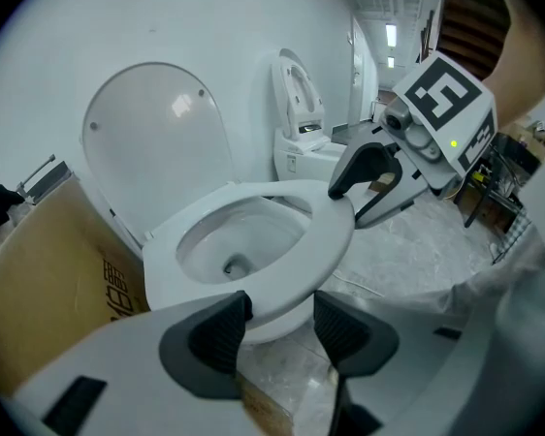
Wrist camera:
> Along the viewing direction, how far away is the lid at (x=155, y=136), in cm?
around 27.0 cm
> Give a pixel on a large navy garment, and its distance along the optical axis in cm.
large navy garment not visible
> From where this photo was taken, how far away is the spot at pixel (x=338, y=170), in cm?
around 18.4 cm
